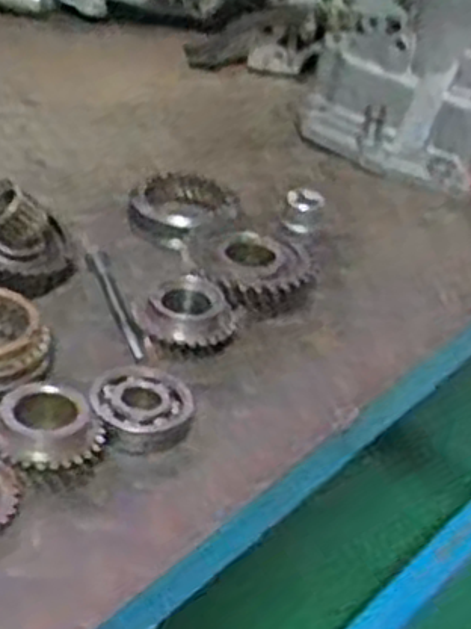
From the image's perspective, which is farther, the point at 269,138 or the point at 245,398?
the point at 269,138

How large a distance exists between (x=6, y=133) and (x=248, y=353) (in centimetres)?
31.6

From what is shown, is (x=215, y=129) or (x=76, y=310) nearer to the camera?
(x=76, y=310)

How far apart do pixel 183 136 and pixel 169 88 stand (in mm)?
100

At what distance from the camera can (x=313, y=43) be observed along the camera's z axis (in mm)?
912

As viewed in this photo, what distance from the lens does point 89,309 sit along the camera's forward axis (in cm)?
62.4

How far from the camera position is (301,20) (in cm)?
92.0

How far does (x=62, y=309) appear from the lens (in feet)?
2.00

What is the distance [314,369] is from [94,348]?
12.5cm

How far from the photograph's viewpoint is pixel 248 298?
2.025ft

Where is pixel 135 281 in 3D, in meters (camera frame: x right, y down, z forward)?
(-0.059, -0.019, 0.631)

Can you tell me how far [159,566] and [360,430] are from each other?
0.526ft

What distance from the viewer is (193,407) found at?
0.55 metres

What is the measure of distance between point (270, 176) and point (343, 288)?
156mm

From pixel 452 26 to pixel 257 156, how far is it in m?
0.16

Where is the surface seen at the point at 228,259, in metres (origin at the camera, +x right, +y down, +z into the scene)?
(-0.004, -0.031, 0.625)

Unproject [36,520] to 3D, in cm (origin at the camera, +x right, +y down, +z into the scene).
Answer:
(-8.9, 9.2, 46.8)

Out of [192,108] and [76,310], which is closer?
[76,310]

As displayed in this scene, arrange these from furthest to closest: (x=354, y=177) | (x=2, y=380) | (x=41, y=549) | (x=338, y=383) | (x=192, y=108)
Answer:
(x=192, y=108)
(x=354, y=177)
(x=338, y=383)
(x=2, y=380)
(x=41, y=549)

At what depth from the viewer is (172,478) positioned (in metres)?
0.51

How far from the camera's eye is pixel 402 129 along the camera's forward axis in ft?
2.69

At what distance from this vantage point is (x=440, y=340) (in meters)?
0.66

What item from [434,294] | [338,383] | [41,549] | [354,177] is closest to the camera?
[41,549]
